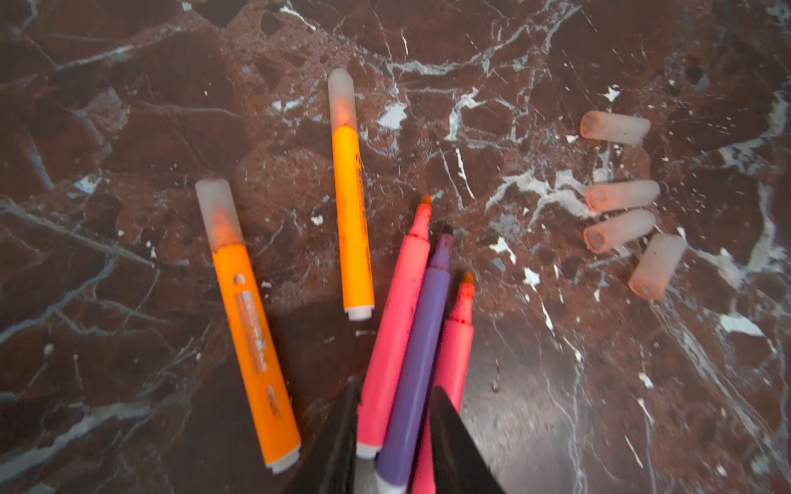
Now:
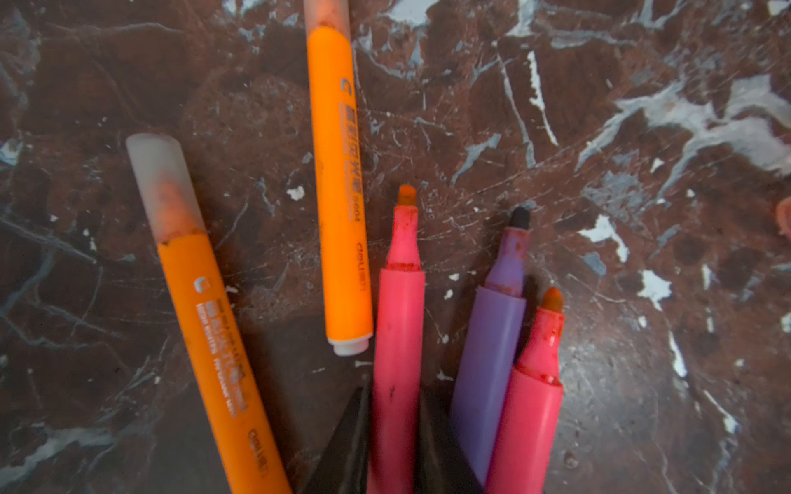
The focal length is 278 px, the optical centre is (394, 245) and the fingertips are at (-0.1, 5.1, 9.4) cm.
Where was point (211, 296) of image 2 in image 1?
[246, 288]
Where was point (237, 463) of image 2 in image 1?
[261, 409]
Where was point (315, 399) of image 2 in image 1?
[326, 361]
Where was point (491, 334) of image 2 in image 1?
[430, 295]
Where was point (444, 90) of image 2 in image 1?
[411, 165]
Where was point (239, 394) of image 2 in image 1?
[261, 359]
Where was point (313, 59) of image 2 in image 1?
[338, 142]
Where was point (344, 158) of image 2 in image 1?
[358, 198]
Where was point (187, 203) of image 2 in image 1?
[232, 224]
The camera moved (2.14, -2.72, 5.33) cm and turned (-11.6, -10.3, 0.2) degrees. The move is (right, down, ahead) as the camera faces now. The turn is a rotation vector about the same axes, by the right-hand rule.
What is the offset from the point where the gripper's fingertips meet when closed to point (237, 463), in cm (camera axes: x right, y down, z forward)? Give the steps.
In image 1: (261, 409)
Lens distortion: small
Without the rotation = (261, 409) rotated by (11.6, 10.3, -0.2) degrees = (327, 333)
Disparity in y = 333 − 463 = -130 px
Pixels from centre = 333 − 245 = 88 px
Depth = (focal length × move down − pixels from centre × move ahead) / disparity = (278 × (-2.72) − 88 × 5.33) / (-130) = (-756.16 − 469.04) / (-130) = -1225.2 / (-130) = 9.4 cm
Right of the camera ≈ -5.3 cm
Down from the camera ≈ 6.9 cm
Offset = (right, down, depth) − fingertips = (-5.3, 6.9, 9.4) − (-0.1, 5.1, 9.4) = (-5.2, 1.8, 0.0) cm
Is that point where the fingertips would close? no
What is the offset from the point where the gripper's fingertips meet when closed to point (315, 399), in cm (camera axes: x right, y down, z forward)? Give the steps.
In image 1: (326, 361)
Lens distortion: small
Without the rotation = (326, 361) rotated by (11.6, 10.3, -0.2) degrees = (380, 297)
Disparity in y = 297 − 399 = -102 px
Pixels from centre = 297 − 245 = 52 px
Depth = (focal length × move down − pixels from centre × move ahead) / disparity = (278 × (-2.72) − 52 × 5.33) / (-102) = (-756.16 − 277.16) / (-102) = -1033.32 / (-102) = 10.1 cm
Right of the camera ≈ -2.9 cm
Down from the camera ≈ 5.2 cm
Offset = (right, down, depth) − fingertips = (-2.9, 5.2, 10.1) − (-0.1, 5.1, 9.4) = (-2.8, 0.1, 0.7) cm
Is that point where the fingertips would close? maybe
